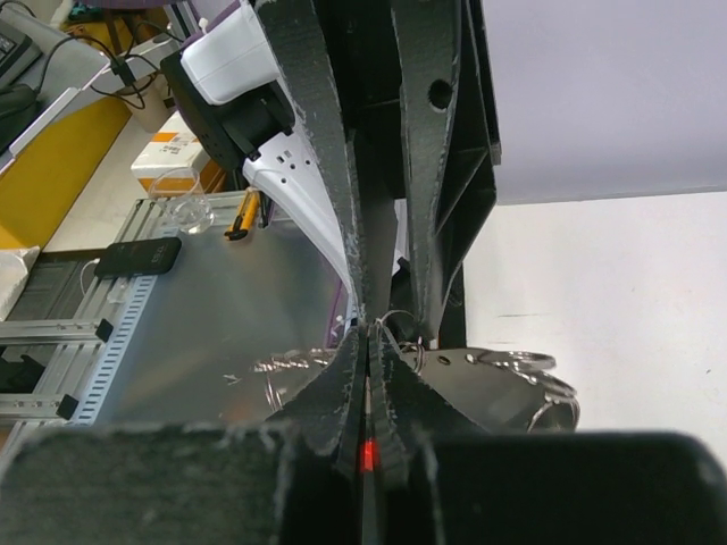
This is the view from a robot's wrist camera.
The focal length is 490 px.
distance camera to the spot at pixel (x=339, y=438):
71 millimetres.
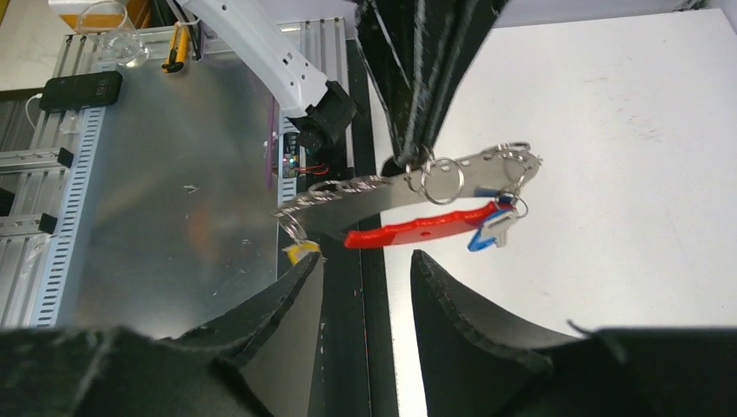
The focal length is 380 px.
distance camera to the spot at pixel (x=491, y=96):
674 millimetres.
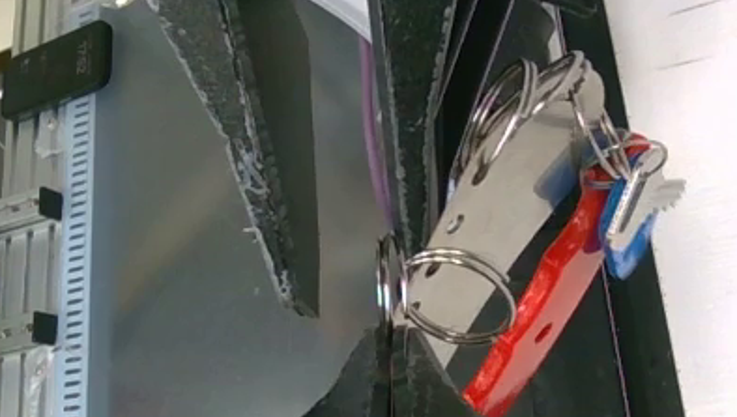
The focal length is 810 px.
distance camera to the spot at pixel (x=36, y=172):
831 millimetres.
